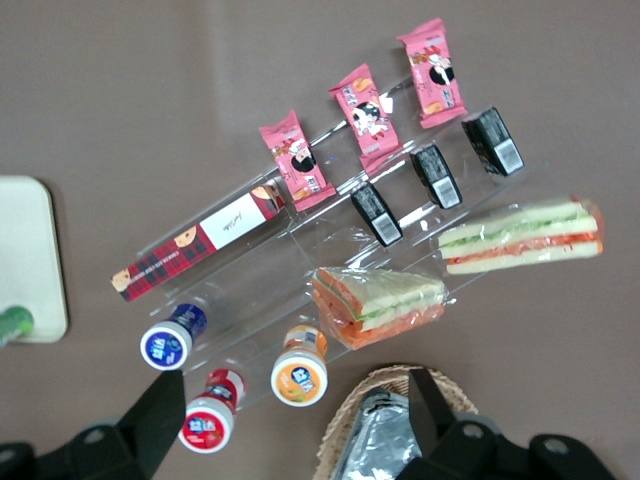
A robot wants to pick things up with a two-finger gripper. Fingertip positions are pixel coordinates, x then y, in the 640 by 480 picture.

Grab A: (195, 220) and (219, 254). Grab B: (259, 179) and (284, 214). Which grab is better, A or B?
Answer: A

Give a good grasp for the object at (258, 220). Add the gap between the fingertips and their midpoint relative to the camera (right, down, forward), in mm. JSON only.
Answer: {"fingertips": [[188, 221], [214, 260]], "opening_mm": 61, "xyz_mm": [-162, 1, 508]}

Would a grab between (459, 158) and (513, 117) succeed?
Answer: Yes

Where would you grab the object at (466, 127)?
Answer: [[465, 161], [513, 126]]

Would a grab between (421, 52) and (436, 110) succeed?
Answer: No

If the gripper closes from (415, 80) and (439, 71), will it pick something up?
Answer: No

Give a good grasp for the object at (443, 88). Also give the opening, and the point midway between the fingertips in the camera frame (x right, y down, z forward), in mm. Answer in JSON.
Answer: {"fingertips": [[402, 90], [454, 65]], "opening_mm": 72, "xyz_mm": [135, -212, 499]}

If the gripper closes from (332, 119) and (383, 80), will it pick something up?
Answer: Yes

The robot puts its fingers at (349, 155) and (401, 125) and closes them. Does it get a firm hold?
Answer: No

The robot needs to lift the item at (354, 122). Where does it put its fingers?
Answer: [[342, 131], [389, 108]]

